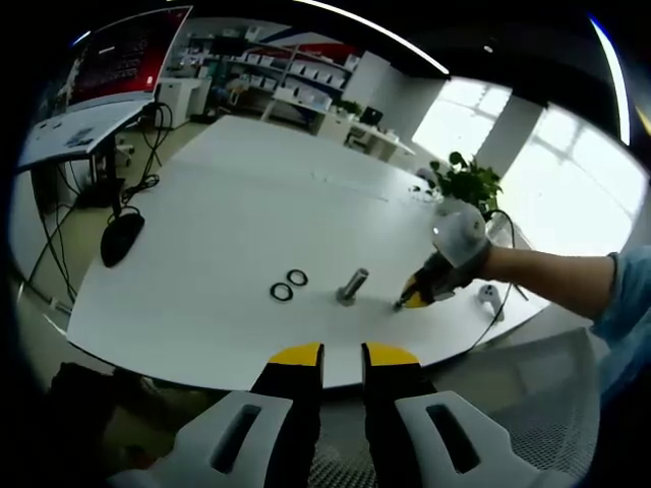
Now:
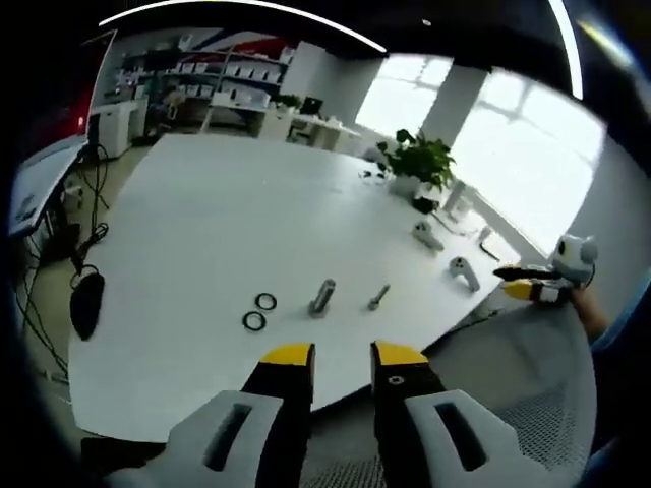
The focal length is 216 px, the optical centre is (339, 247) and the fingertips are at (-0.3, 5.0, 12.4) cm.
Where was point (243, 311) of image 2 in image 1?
[272, 281]
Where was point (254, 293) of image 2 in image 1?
[287, 268]
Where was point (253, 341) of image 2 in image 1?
[277, 309]
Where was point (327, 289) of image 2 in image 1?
[359, 277]
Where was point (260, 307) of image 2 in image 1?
[290, 281]
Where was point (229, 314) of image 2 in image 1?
[258, 280]
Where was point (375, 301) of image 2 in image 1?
[400, 304]
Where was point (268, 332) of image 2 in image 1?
[293, 305]
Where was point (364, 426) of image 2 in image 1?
[362, 420]
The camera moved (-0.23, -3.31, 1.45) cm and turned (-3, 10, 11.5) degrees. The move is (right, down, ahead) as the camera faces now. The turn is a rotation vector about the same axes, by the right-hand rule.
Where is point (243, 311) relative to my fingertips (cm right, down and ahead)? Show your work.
Match in image 1: (272, 281)
Lens distortion: too large to triangulate
Estimated depth: about 28.5 cm
Right of the camera: about -14.1 cm
Down from the camera: about 9.4 cm
From the fingertips = (right, down, depth) - fingertips = (-14.1, 9.4, 28.5) - (-0.3, 5.0, 12.4) = (-13.8, 4.4, 16.1) cm
Between the fingers? no
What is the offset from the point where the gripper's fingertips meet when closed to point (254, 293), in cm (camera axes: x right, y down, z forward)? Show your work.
Match in image 1: (287, 268)
Lens distortion: too large to triangulate
Estimated depth: about 31.8 cm
Right of the camera: about -13.4 cm
Down from the camera: about 7.2 cm
From the fingertips = (right, down, depth) - fingertips = (-13.4, 7.2, 31.8) - (-0.3, 5.0, 12.4) = (-13.1, 2.2, 19.4) cm
Between the fingers? no
